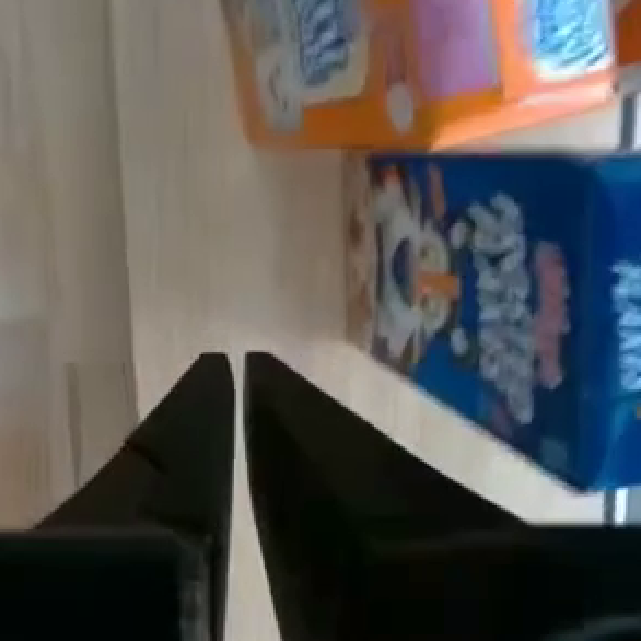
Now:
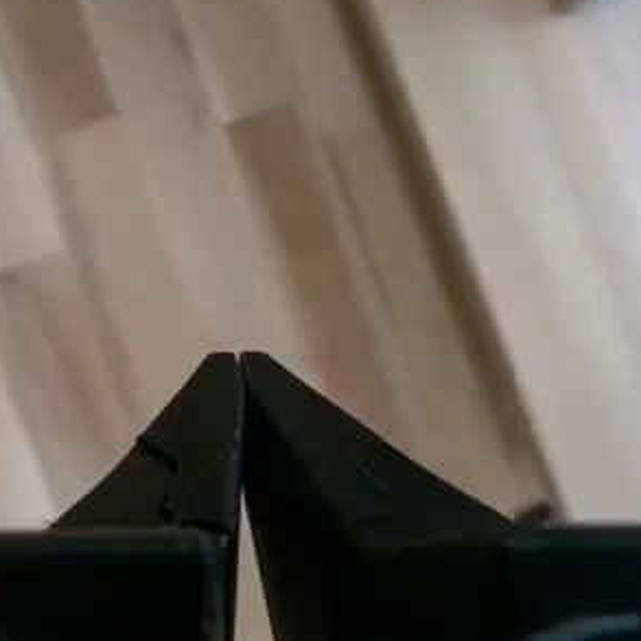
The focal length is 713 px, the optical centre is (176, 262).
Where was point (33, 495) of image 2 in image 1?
out of view
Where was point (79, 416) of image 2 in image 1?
out of view
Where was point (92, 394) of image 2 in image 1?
out of view
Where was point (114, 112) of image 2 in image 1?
out of view
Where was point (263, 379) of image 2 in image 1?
on the gripper
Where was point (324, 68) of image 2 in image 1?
[94, 286]
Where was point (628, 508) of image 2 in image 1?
out of view
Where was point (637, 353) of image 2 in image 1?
out of view
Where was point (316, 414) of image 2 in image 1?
on the gripper
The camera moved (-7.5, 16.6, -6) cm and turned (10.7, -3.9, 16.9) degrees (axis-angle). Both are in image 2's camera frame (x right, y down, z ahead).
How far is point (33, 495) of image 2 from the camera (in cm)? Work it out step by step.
Match in image 1: out of view, so can't triangulate
Estimated depth ≈ 31.4 cm
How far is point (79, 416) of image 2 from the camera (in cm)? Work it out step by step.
Match in image 1: out of view, so can't triangulate
Estimated depth ≈ 31.9 cm
